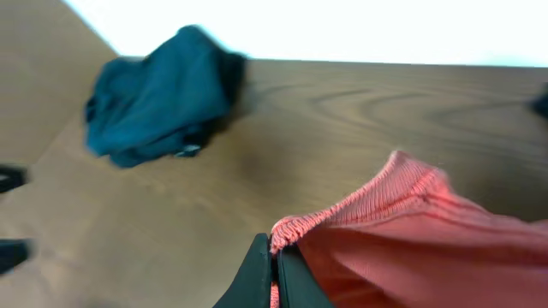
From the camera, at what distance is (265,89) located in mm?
568

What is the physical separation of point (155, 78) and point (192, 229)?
0.33m

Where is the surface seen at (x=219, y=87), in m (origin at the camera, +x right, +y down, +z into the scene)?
(-0.090, -0.113, 0.483)

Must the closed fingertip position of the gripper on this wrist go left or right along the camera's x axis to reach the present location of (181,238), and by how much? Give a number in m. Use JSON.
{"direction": "left", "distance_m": 0.150}

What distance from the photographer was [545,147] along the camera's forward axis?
337 millimetres

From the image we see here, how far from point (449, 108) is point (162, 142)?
1.524 ft

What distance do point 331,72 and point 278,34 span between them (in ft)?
0.42

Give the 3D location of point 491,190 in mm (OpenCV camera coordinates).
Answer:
(267, 46, 335)

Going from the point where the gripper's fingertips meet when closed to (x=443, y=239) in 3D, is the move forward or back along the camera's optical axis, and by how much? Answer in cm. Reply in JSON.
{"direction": "forward", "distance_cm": 21.5}

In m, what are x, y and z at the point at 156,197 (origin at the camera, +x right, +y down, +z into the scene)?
(-0.220, 0.085, 0.530)

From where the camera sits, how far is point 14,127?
2.376 feet

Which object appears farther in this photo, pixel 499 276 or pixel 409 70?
pixel 409 70

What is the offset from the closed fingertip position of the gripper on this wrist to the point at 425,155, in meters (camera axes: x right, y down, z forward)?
(0.214, -0.031, 0.290)

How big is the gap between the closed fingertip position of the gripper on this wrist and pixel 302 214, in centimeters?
32.0

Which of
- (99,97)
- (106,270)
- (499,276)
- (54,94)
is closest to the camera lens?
(499,276)

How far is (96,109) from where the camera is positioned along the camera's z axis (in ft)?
1.75

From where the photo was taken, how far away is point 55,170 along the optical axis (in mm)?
700

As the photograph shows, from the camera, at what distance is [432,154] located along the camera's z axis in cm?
38.2

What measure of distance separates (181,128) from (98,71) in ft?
1.89

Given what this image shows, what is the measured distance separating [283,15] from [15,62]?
0.70m

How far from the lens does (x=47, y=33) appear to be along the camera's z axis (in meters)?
0.73

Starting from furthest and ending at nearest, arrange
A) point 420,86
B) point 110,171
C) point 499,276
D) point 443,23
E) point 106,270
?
point 110,171 > point 106,270 > point 420,86 > point 443,23 > point 499,276

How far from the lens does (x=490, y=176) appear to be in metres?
0.34

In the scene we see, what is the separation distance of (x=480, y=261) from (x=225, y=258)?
31.9 centimetres

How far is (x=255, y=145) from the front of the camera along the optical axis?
0.50 metres

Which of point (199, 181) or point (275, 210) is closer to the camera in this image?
point (275, 210)

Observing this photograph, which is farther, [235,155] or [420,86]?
[235,155]
